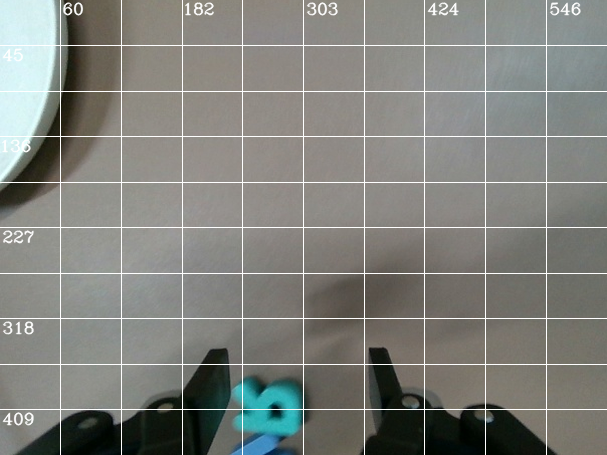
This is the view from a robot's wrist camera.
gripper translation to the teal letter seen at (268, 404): 18 millimetres to the left, 40 millimetres down, 33 millimetres forward
